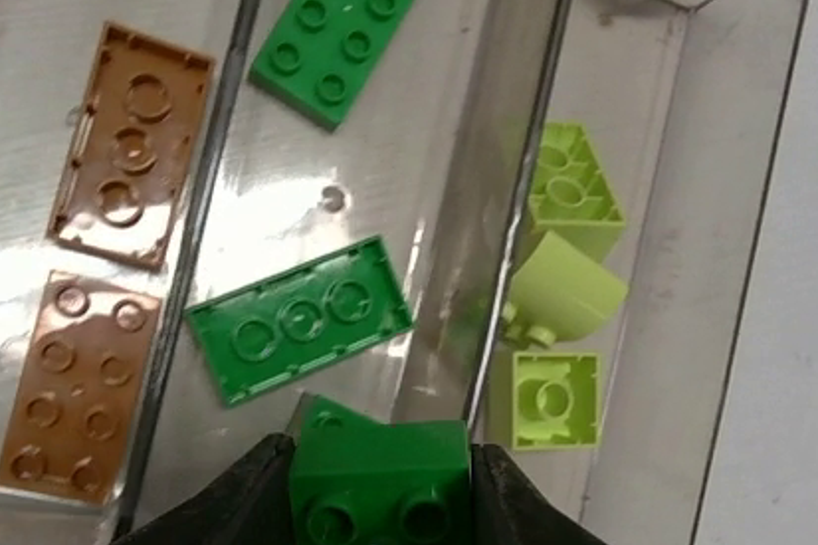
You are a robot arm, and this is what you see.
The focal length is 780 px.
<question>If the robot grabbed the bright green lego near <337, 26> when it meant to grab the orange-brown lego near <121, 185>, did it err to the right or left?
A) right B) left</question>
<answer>A</answer>
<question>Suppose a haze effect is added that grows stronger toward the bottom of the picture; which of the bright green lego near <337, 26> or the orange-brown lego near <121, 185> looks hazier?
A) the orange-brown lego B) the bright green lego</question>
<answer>A</answer>
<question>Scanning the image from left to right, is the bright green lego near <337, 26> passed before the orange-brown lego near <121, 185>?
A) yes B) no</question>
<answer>B</answer>
